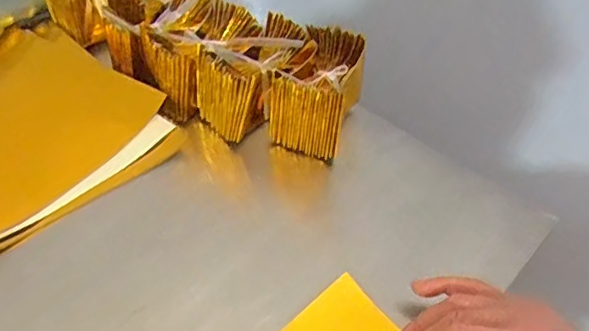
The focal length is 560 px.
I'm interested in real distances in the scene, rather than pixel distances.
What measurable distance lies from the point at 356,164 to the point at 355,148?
14 millimetres

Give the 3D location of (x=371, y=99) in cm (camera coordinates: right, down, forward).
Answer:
(13.6, -11.6, 99.5)

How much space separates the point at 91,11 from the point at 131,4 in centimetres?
6.7

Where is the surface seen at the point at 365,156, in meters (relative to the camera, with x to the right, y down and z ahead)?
(0.064, -0.008, 0.513)

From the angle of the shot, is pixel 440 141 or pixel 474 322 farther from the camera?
pixel 440 141

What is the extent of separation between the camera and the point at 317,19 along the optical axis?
94.0cm

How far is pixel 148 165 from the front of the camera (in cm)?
51.3

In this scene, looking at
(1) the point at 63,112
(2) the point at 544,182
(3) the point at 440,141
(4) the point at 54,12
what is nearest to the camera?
(4) the point at 54,12

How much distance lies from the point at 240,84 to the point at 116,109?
258mm

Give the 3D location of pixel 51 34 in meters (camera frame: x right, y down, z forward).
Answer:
(-0.270, -0.146, 0.626)

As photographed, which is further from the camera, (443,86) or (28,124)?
(443,86)

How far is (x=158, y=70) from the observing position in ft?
1.68

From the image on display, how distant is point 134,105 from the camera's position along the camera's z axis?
2.193ft

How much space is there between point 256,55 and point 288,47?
0.03 m

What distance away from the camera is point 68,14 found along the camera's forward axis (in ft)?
1.91

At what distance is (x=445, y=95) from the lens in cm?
86.8

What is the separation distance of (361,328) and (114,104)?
423 millimetres

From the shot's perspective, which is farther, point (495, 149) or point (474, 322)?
point (495, 149)

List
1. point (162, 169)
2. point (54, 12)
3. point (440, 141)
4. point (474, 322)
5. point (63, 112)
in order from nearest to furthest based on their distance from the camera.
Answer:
point (474, 322), point (162, 169), point (54, 12), point (63, 112), point (440, 141)

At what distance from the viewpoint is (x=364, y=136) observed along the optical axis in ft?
1.69

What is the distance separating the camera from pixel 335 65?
1.723 ft

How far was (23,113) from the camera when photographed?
2.111ft

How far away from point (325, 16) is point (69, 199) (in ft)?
1.90
